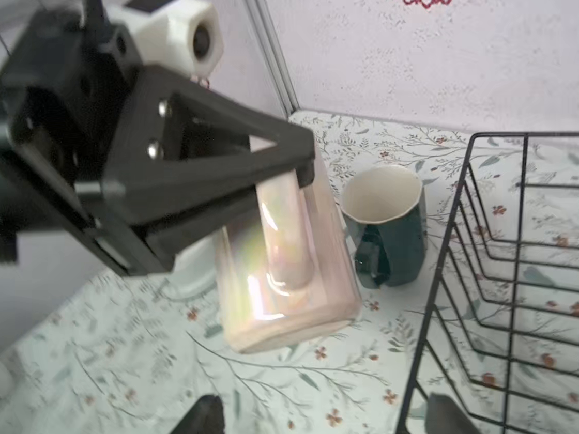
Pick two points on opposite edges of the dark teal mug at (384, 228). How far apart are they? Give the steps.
True span ≈ 12.5 cm
Opposite edges: (380, 165), (389, 287)
Span in pixels = √((389 − 380)² + (287 − 165)²) = 122 px
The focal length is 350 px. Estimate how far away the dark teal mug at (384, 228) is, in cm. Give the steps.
Depth = focal length × true span / span in pixels = 350 × 12.5 / 122 = 35.9 cm
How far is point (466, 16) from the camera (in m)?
0.496
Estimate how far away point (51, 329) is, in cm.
52.1
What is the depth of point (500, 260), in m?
0.383
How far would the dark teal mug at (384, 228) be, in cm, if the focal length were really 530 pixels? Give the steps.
Depth = focal length × true span / span in pixels = 530 × 12.5 / 122 = 54.3 cm
